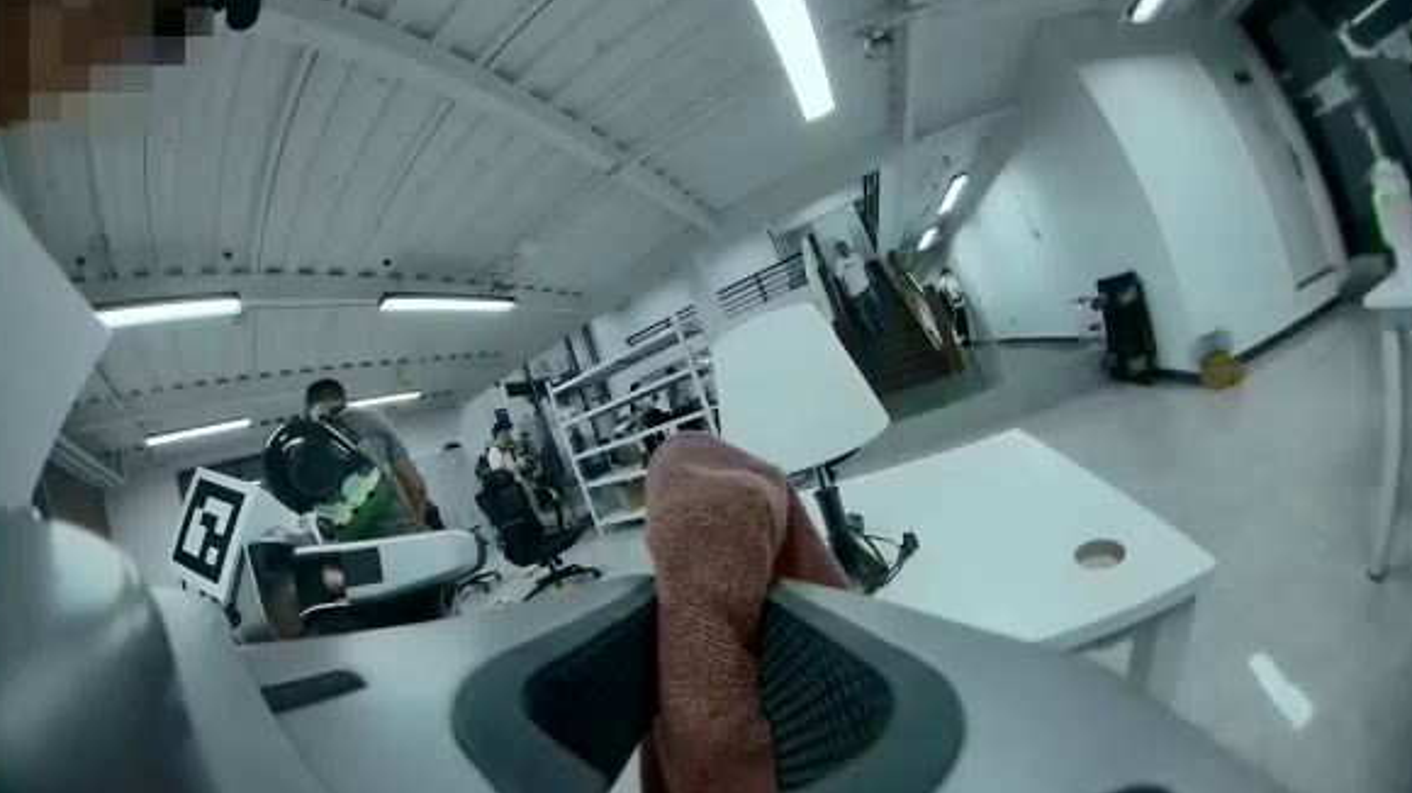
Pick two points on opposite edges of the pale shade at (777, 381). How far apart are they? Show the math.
Physical size ~ 18.3 cm
Endpoints: (741, 325), (828, 460)
Size in pixels = sqrt((828 - 741)**2 + (460 - 325)**2) = 161 px
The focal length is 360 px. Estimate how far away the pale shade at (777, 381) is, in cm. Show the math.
Depth = focal length * physical size / size in pixels = 360 * 18.3 / 161 = 40.9 cm
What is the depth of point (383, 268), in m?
2.283
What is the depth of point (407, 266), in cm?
242.5
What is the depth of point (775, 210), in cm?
340.6
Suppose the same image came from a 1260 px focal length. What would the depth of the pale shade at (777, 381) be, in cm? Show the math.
Depth = focal length * physical size / size in pixels = 1260 * 18.3 / 161 = 143.2 cm
